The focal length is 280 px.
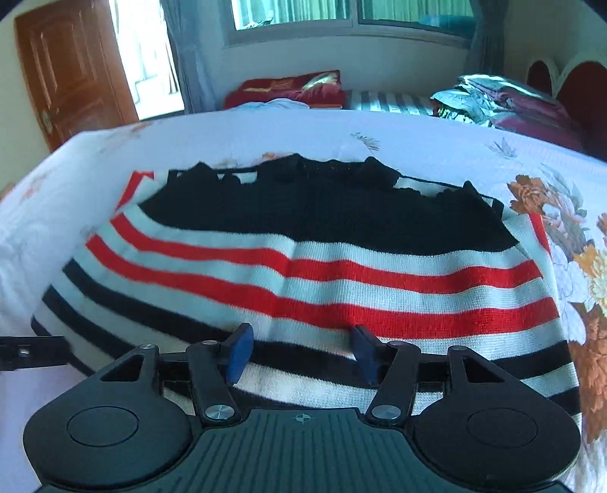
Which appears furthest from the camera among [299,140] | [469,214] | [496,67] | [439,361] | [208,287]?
[496,67]

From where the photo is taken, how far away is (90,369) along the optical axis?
163mm

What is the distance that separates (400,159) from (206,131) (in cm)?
34.3

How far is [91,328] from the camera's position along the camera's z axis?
0.185 m

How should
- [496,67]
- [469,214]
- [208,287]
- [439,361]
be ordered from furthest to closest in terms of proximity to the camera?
[496,67] → [469,214] → [208,287] → [439,361]

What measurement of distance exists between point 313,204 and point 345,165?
0.083m

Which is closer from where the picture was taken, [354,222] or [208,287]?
[208,287]

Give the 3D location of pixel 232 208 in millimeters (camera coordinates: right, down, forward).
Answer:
(-67, -53, 267)

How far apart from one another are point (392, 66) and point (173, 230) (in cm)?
176.2

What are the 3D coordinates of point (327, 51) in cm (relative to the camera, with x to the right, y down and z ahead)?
(16.9, -131.4, 138.8)

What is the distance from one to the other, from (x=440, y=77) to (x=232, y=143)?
1665mm

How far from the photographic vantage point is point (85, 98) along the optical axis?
1.516 m

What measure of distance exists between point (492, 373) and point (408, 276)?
0.417 feet

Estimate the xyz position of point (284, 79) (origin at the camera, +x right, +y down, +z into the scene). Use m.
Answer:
(-0.099, -1.138, 1.484)

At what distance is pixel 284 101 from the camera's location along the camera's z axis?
0.926 metres

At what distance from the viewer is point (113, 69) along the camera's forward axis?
1625mm

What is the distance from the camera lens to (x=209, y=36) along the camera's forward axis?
138.2cm

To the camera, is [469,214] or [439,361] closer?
[439,361]

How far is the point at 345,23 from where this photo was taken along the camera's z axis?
125.3 centimetres

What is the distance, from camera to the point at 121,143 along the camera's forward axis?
49.4 cm

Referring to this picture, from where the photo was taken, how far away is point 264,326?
0.165 m

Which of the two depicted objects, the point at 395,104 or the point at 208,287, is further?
the point at 395,104

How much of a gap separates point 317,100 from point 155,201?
1.220 m
